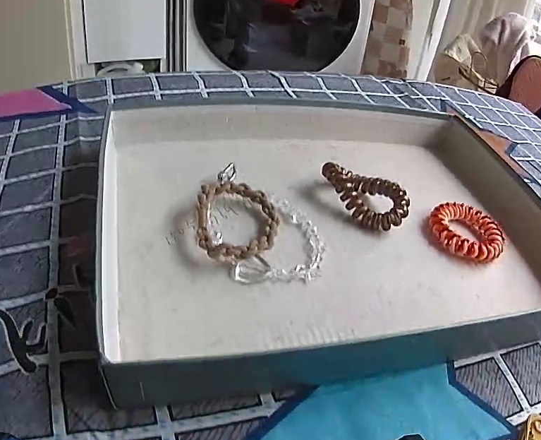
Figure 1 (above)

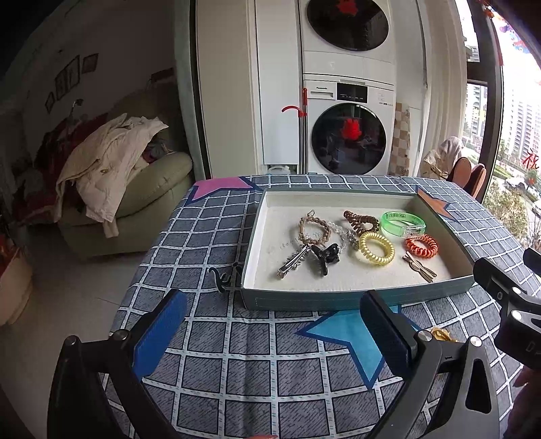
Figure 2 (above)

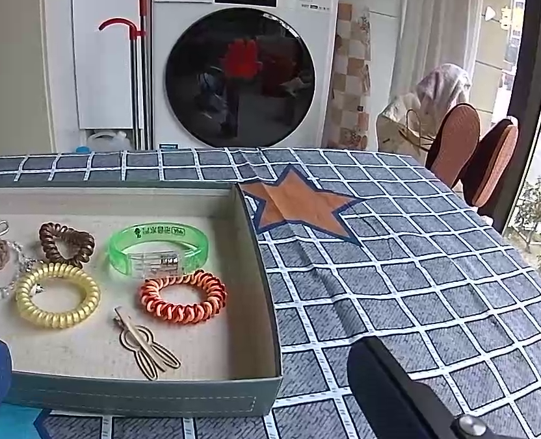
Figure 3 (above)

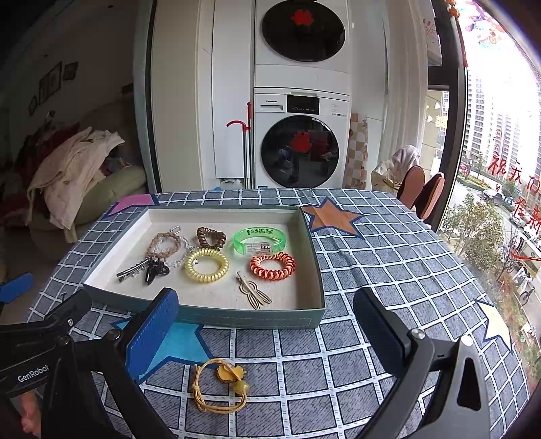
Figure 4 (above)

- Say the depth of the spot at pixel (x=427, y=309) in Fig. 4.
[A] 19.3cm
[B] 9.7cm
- [A]
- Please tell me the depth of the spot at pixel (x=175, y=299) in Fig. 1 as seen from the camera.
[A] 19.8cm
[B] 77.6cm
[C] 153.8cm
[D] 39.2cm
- [A]
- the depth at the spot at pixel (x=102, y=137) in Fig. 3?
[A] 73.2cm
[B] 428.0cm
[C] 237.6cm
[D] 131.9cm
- [D]
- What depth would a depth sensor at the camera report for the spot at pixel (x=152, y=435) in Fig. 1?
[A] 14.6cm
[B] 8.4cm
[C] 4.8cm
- [A]
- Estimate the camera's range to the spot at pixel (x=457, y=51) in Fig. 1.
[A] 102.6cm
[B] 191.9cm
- [A]
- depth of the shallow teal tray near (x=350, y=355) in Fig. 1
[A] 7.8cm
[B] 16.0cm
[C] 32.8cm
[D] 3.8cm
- [B]
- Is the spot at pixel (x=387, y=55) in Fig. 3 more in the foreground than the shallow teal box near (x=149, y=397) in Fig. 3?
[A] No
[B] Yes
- [A]
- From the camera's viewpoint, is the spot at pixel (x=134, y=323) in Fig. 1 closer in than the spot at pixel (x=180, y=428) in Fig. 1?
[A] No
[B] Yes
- [A]
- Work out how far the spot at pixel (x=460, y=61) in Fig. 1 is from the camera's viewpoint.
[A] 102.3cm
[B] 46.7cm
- [A]
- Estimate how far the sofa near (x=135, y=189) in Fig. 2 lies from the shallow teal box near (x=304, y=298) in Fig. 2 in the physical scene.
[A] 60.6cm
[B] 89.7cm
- [B]
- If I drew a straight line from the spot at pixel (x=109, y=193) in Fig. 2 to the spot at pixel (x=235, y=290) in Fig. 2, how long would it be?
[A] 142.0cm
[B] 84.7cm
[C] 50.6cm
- [B]
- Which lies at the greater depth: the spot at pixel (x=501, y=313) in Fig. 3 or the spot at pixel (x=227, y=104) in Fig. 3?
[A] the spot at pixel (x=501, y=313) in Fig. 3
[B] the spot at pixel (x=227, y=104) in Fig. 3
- [B]
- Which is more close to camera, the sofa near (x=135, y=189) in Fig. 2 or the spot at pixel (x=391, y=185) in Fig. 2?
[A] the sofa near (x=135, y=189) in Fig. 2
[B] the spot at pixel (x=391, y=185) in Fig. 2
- [B]
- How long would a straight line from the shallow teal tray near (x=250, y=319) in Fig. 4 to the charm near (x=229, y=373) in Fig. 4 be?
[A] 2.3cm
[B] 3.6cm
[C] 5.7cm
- [C]
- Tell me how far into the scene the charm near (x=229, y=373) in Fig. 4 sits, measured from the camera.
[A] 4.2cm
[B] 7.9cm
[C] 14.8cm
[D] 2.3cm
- [C]
